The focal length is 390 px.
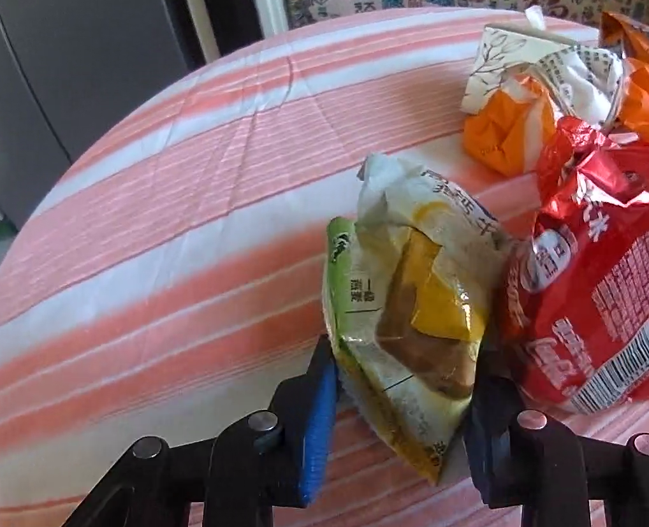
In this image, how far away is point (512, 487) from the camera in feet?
0.200

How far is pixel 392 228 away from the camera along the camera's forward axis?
0.367 ft

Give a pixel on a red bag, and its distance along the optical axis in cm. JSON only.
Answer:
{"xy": [619, 308], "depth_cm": 7.7}

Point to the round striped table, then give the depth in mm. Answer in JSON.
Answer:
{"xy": [155, 232], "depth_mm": 211}

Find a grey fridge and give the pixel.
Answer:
(46, 2)

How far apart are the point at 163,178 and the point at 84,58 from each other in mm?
884

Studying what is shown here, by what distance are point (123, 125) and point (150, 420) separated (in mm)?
256

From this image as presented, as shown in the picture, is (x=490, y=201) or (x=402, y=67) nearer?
(x=490, y=201)

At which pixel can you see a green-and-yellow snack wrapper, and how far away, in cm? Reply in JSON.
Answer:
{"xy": [422, 308], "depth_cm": 9.8}

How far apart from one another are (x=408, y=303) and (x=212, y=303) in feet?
0.347

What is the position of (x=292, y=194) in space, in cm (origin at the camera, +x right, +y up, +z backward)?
(-1.7, 3.7, -20.7)

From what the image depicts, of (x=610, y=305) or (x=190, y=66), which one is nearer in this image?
(x=610, y=305)

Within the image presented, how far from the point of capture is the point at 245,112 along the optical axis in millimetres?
268

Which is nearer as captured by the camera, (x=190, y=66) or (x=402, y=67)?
(x=402, y=67)

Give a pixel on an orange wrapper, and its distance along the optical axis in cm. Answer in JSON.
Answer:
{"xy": [512, 130], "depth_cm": 15.6}

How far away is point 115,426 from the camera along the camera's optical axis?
0.146 metres

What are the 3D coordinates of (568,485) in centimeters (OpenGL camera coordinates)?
(4.1, -4.2, -5.2)

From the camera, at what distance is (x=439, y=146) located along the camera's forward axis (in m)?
0.208

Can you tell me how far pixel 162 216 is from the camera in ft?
0.714

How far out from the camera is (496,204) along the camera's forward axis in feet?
0.577

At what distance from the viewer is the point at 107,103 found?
887 millimetres

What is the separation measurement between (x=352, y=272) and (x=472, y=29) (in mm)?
319

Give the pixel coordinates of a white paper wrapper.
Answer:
[550, 66]
